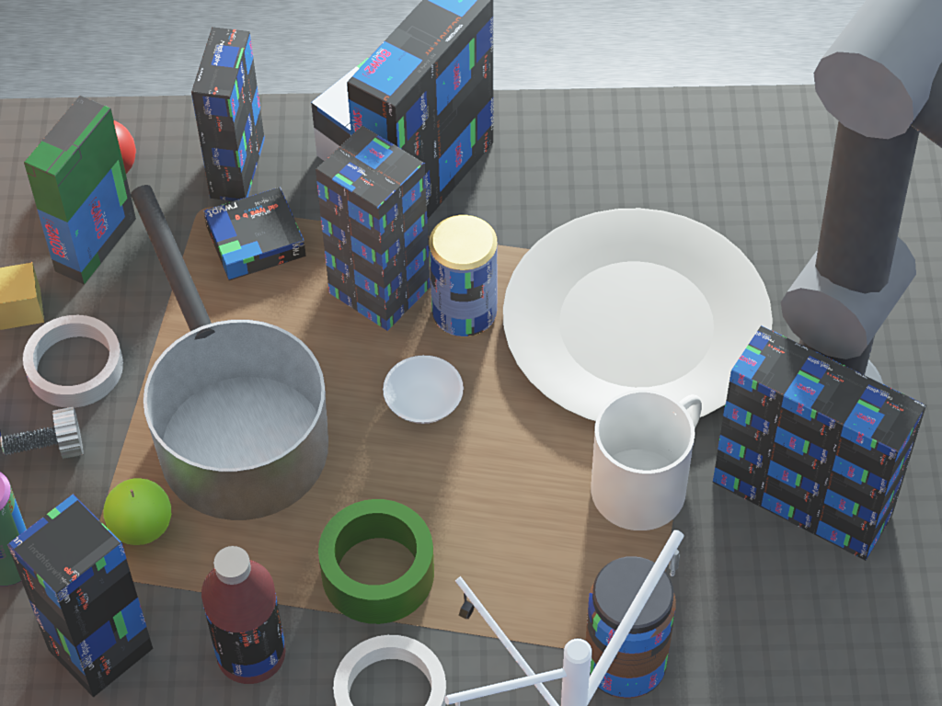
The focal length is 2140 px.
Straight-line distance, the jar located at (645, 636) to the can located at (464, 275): forty-two centimetres.
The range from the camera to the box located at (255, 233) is two hundred twenty centimetres.
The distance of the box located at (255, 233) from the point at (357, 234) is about eighteen centimetres.
